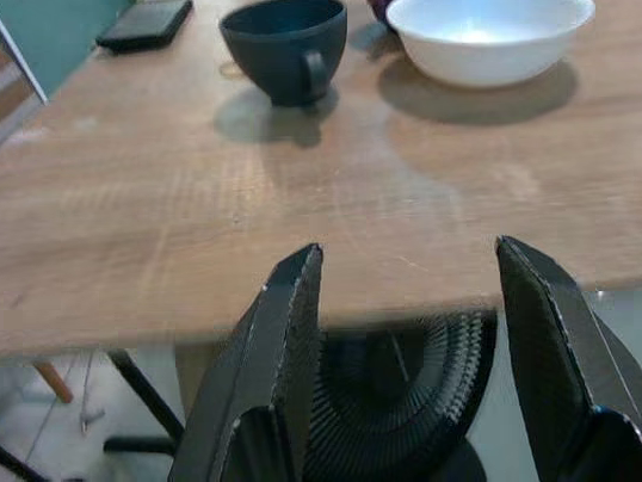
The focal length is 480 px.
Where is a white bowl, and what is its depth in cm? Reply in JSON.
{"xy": [487, 31], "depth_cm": 43.2}
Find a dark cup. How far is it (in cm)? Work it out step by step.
Pixel: (290, 75)
Edge pixels: (229, 51), (343, 51)
Size in pixels = 343 − 229 = 114 px
Real size ≈ 8.2 cm
Depth = focal length × real size ÷ size in pixels = 480 × 8.2 ÷ 114 = 34.5 cm
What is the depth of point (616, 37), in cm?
43.9
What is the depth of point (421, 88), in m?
0.39
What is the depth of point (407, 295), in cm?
22.7
